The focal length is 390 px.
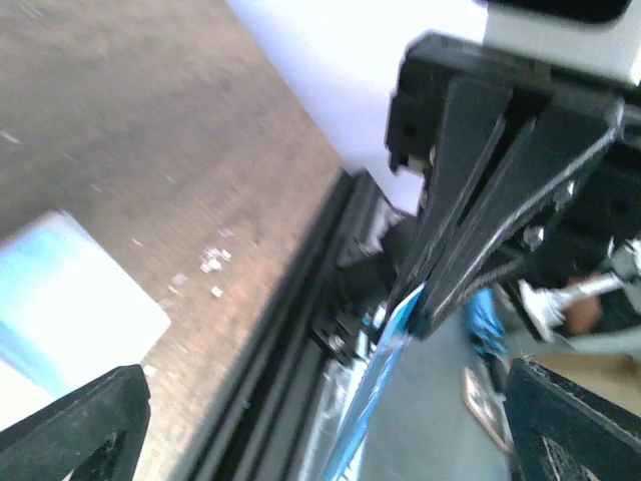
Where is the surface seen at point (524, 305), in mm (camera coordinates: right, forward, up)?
(655, 1280, -201)

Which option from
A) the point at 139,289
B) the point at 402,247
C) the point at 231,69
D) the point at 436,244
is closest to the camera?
the point at 436,244

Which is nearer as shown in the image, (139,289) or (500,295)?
(139,289)

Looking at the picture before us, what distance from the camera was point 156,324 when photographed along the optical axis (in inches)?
10.95

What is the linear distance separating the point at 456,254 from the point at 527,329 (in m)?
1.411

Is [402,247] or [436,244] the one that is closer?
[436,244]

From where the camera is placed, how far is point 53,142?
0.281 m

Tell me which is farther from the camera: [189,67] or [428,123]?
[189,67]

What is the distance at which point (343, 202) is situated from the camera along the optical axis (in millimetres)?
606

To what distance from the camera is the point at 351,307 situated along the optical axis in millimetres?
463

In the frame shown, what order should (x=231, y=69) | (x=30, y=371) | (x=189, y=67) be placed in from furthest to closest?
(x=231, y=69) > (x=189, y=67) > (x=30, y=371)

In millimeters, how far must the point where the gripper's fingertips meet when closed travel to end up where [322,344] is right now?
325

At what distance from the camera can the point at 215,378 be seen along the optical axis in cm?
30.4

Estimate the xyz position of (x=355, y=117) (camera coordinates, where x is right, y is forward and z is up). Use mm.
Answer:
(53, 679, 218)

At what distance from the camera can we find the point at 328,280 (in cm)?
46.6

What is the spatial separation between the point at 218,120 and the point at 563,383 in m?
0.439

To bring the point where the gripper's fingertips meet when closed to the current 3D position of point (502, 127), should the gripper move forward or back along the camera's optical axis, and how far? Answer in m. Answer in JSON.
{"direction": "forward", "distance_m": 0.019}

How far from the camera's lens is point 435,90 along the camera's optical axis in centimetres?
13.9

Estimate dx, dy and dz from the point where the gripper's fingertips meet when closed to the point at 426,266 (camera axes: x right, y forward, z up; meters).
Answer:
(0.026, 0.009, 0.029)

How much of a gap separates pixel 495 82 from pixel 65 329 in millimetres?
252

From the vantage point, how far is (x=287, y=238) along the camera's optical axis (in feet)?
1.494

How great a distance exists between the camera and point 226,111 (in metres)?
0.466

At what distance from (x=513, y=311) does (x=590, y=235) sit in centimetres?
130.6

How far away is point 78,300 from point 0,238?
5.6 centimetres

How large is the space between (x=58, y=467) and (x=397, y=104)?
0.478 feet

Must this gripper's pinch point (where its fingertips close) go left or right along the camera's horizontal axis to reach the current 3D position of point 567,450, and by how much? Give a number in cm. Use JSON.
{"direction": "right", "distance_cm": 4.5}

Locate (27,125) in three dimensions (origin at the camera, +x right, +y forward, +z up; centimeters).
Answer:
(-20.7, 27.1, 8.2)
